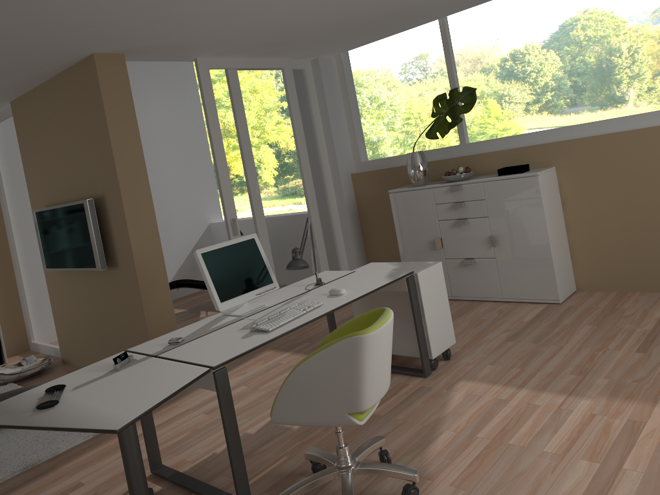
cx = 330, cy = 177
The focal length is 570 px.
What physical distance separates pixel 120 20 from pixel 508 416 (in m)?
3.29

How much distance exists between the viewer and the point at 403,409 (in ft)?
10.8

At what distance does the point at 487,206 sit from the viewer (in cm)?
492

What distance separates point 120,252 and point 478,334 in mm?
2858

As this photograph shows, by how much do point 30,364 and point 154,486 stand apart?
3.36 metres

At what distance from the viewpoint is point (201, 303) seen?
7192 mm

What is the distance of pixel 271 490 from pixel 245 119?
11.5 ft

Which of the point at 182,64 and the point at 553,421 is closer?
the point at 553,421

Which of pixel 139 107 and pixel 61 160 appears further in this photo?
pixel 139 107

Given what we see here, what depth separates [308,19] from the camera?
4485 mm

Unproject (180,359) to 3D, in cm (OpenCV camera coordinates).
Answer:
(-71, 87, 271)

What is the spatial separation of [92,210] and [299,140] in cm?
224

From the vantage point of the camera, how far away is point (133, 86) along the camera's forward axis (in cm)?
770

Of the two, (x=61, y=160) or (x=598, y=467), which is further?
(x=61, y=160)

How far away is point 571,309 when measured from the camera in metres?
4.47

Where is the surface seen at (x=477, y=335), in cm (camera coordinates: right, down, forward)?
(111, 119, 427)

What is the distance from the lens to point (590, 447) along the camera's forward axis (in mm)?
2579

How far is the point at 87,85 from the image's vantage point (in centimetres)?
446

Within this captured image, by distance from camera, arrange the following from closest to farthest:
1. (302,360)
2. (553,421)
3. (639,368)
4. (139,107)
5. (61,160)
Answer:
(302,360) < (553,421) < (639,368) < (61,160) < (139,107)

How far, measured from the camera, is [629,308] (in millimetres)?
4247

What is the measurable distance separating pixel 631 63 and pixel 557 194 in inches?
46.8

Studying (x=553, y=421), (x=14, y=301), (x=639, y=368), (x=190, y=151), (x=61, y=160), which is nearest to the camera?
(x=553, y=421)

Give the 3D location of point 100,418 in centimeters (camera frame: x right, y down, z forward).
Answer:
(-87, 91, 215)
